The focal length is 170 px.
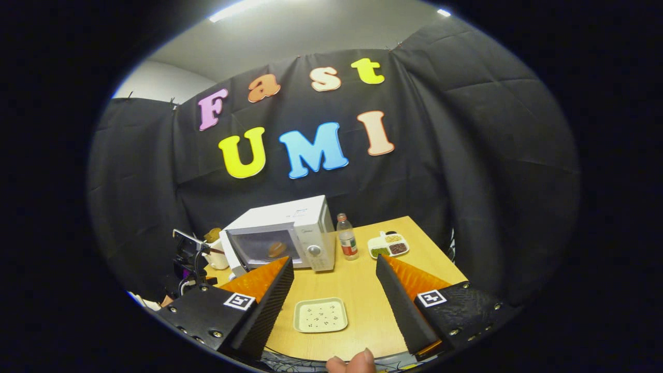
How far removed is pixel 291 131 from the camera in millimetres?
842

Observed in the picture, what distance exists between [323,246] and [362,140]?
637 mm

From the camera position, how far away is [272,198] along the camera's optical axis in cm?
91.5

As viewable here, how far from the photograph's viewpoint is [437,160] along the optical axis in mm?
730

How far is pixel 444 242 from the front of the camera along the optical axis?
0.83 meters

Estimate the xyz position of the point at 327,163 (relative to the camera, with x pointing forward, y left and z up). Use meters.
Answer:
(0.868, 0.026, 0.164)

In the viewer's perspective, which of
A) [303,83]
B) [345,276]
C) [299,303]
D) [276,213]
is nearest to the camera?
[299,303]

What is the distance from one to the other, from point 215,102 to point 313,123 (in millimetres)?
755

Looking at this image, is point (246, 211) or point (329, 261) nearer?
point (329, 261)

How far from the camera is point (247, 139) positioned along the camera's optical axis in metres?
0.85

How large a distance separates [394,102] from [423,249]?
874 mm

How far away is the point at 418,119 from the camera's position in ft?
2.50

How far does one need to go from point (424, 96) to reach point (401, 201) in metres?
0.70

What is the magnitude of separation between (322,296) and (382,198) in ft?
2.08

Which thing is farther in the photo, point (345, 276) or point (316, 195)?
point (316, 195)

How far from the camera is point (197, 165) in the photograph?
32.67 inches

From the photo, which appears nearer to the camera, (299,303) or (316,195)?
(299,303)

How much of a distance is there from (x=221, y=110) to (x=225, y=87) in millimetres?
224

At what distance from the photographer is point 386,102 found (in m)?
0.79

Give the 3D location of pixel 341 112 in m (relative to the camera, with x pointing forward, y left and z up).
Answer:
(0.813, -0.053, 0.490)

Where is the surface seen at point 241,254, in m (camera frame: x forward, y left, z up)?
(0.587, 0.394, -0.312)

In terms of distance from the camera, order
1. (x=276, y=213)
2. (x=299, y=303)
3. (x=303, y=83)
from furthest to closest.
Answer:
(x=303, y=83) > (x=276, y=213) > (x=299, y=303)

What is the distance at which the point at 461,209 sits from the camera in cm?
60.0
